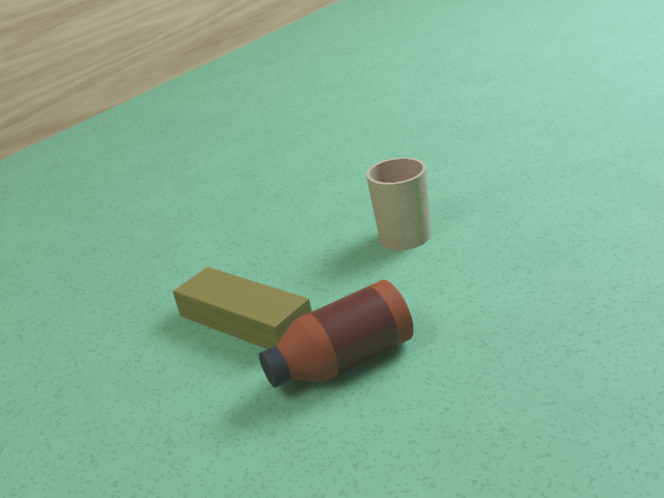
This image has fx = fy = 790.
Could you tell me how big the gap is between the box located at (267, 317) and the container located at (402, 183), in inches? 5.3in
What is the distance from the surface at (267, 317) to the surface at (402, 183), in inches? 7.4in
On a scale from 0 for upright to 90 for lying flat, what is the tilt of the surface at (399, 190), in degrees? 2°
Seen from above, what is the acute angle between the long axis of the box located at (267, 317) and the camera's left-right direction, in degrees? 38°
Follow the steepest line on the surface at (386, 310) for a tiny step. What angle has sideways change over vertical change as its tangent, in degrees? 43°
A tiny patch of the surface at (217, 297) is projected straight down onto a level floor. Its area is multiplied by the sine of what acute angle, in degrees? 90°
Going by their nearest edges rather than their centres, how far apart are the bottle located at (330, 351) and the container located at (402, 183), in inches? 4.7in
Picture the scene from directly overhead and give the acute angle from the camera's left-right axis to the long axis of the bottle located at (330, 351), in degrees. 29°
